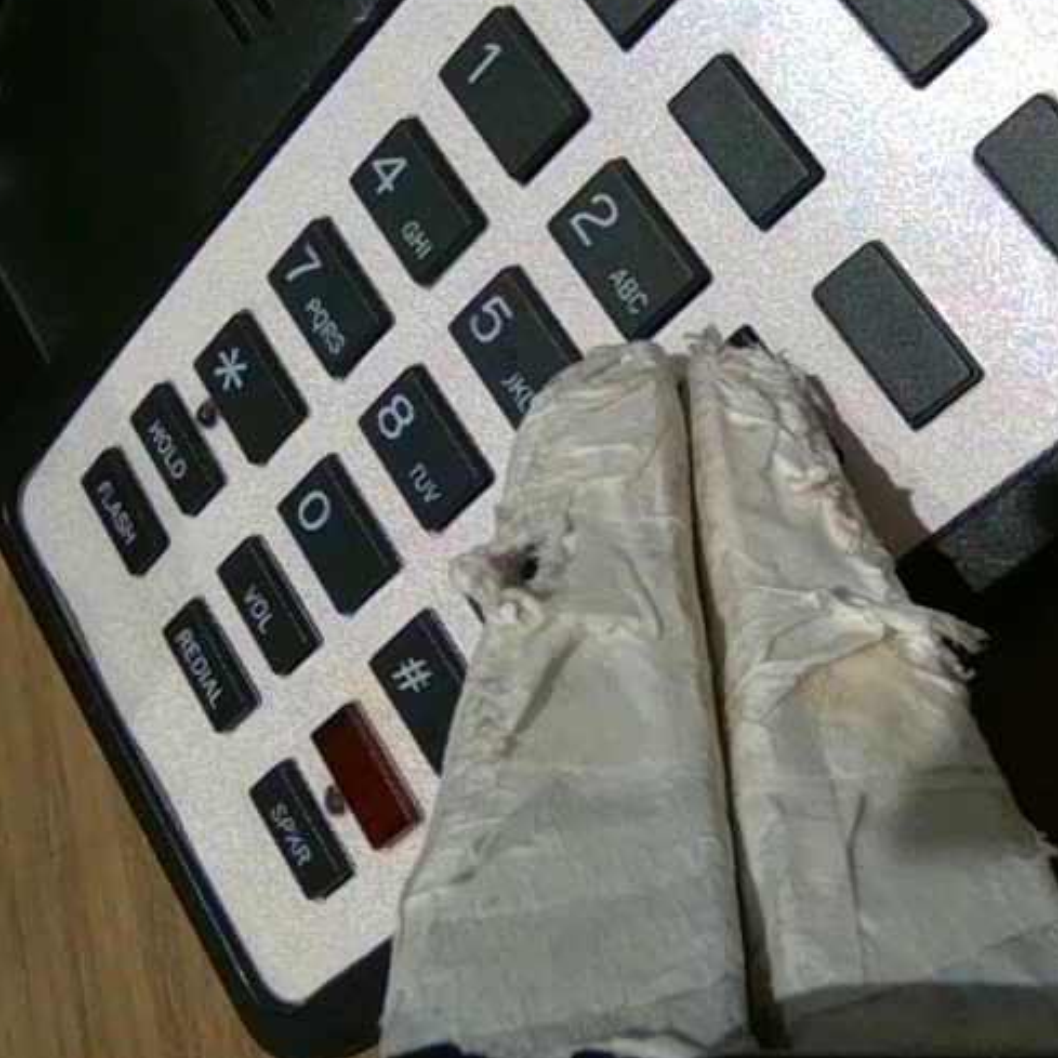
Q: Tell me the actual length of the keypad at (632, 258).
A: 1.5 centimeters.
